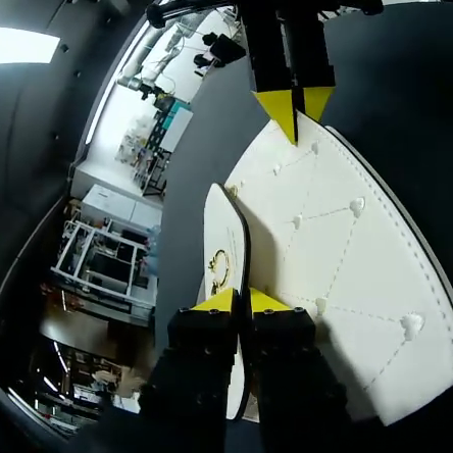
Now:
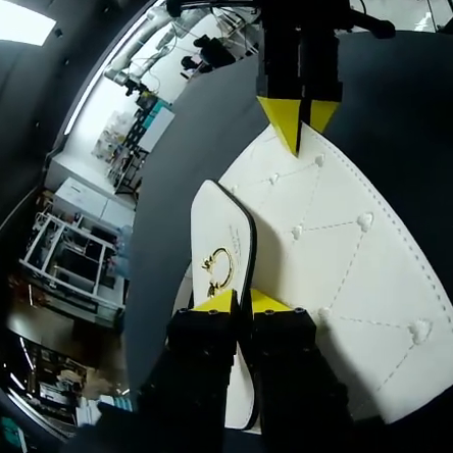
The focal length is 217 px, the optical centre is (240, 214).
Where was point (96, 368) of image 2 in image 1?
[131, 367]
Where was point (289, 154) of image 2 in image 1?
[289, 144]
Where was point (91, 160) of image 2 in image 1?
[115, 165]
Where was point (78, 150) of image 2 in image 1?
[101, 157]
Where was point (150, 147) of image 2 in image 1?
[172, 147]
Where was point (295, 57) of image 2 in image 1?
[282, 48]
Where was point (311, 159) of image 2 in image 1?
[308, 147]
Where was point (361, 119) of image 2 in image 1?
[365, 101]
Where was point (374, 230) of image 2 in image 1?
[366, 215]
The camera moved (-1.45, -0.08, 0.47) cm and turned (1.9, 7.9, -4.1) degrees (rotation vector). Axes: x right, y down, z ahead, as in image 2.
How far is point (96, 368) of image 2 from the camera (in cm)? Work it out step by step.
In image 1: (131, 367)
Lens distortion: too large to triangulate
Depth ≈ 284.8 cm
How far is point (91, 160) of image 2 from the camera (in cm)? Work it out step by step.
In image 1: (115, 165)
Lens distortion: too large to triangulate
Depth ≈ 458.0 cm
